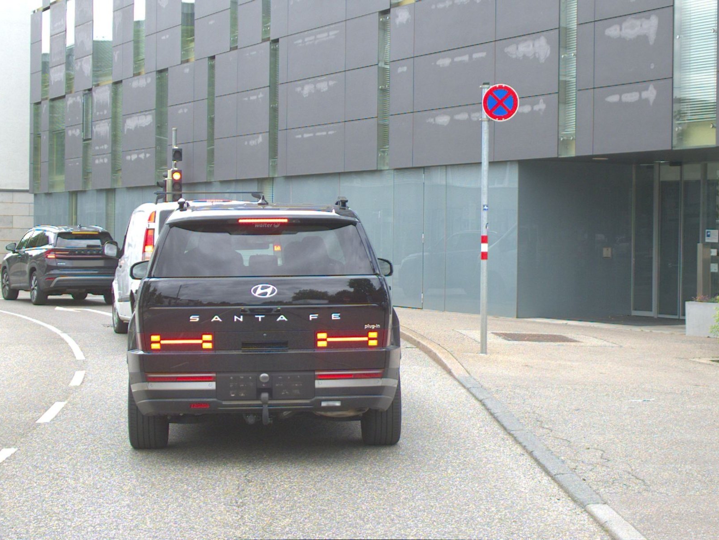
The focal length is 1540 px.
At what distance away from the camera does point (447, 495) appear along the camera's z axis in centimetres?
903

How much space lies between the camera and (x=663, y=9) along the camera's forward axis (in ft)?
76.8

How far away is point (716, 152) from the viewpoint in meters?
26.8

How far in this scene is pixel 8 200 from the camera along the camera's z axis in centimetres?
6122

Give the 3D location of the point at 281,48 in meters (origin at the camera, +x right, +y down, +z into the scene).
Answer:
(-1.85, -5.20, 36.32)

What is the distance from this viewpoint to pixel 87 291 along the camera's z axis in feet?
106

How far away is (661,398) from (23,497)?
22.1ft

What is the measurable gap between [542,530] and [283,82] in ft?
95.5

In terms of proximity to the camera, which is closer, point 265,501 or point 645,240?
point 265,501

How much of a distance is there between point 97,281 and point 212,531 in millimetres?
24017

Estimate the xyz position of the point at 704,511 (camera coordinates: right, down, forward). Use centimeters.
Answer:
(188, 131, 841)

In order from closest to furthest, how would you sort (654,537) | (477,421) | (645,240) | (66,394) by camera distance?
(654,537)
(477,421)
(66,394)
(645,240)

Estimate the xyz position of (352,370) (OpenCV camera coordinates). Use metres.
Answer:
(-0.04, 0.64, 9.87)

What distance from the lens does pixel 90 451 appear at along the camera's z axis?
1085cm

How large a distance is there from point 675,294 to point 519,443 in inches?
696

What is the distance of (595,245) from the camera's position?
90.8ft

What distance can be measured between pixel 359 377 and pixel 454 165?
1991 cm

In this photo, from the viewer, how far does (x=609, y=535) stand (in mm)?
7865

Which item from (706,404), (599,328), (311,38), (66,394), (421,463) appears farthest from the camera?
(311,38)

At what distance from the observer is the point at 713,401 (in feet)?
44.9

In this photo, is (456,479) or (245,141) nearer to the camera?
(456,479)

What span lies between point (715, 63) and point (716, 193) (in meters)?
4.39

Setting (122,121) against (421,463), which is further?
(122,121)
